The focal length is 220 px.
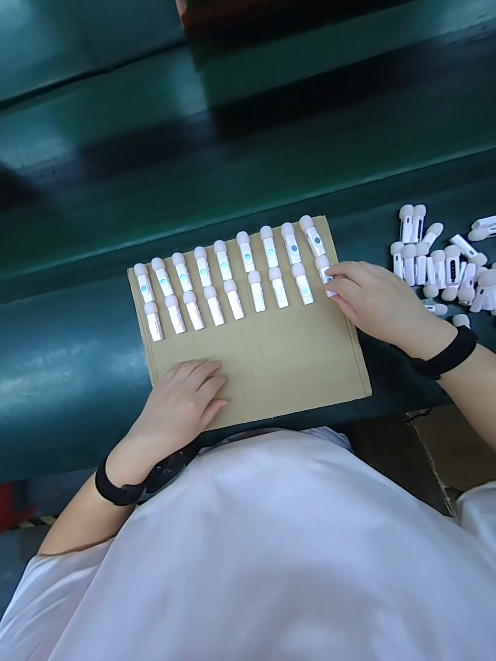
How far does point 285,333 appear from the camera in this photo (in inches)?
14.11

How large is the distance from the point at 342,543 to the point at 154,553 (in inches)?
6.65

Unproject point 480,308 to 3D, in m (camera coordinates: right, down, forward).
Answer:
(0.376, -0.036, 0.357)

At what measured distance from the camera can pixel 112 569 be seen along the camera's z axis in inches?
7.84

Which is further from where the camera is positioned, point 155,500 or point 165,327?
point 165,327

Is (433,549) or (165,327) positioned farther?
(165,327)

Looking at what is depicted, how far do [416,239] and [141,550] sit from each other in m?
0.545

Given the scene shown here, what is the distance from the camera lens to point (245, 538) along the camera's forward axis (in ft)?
0.658

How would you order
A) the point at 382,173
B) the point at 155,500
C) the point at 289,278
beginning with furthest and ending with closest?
the point at 382,173 > the point at 289,278 > the point at 155,500

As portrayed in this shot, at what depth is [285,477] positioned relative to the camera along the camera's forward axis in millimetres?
249

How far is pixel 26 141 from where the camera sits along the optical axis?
47.0 centimetres

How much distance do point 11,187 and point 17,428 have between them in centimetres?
54.0

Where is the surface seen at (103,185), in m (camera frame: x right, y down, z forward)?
(-0.312, -0.314, 0.477)

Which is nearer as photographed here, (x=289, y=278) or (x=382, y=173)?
(x=289, y=278)

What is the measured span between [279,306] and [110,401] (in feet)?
1.275

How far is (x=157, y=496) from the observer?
0.878 ft

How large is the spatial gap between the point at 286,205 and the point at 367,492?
44.7 cm

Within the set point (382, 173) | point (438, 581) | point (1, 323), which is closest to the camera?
point (438, 581)

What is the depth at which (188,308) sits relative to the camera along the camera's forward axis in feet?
1.174

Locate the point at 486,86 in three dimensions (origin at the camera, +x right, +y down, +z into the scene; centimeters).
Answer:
(42.3, -43.1, 39.0)

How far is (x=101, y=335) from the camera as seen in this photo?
43.7 cm

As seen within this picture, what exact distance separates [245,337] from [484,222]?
432 mm

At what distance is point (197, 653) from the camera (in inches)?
5.56
